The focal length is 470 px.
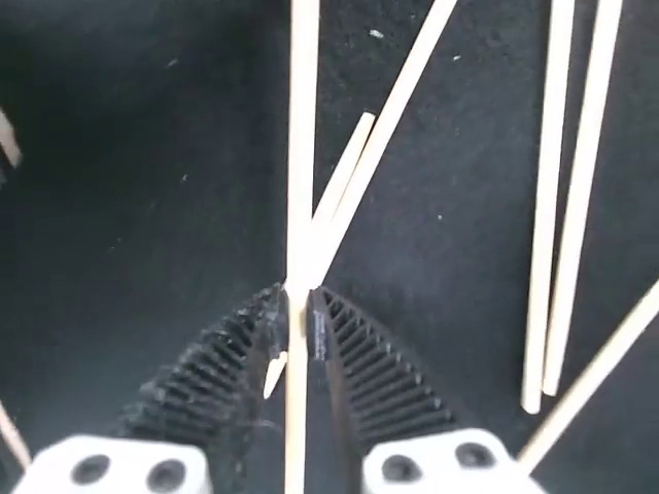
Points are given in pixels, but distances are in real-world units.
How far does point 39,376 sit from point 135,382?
33 millimetres

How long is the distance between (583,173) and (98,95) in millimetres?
152

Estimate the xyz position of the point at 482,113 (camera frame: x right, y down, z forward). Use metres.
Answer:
(0.049, -0.039, 0.145)

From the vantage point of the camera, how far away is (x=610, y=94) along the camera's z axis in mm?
144

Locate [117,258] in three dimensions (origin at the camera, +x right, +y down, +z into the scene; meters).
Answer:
(-0.067, 0.006, 0.153)

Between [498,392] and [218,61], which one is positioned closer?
[218,61]

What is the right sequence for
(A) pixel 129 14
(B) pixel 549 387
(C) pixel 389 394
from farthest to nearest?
(B) pixel 549 387
(A) pixel 129 14
(C) pixel 389 394

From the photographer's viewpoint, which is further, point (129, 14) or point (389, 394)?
point (129, 14)

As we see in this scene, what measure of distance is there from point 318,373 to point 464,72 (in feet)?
0.354

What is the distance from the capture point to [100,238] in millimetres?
151

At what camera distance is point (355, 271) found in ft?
0.515

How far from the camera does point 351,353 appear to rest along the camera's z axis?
0.107m

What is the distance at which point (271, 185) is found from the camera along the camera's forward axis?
0.486ft

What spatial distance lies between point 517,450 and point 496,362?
1.51 inches

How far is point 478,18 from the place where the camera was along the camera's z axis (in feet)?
0.450

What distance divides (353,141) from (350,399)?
0.267 feet

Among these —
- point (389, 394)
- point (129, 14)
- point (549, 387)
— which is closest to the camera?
point (389, 394)

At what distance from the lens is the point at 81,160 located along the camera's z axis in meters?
0.144

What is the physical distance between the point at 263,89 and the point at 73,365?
114 millimetres

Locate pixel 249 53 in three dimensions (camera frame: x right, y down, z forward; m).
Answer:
(-0.022, -0.055, 0.138)

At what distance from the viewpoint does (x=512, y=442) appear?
0.177m

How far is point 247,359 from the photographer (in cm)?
10.2

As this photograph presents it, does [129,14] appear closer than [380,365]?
No
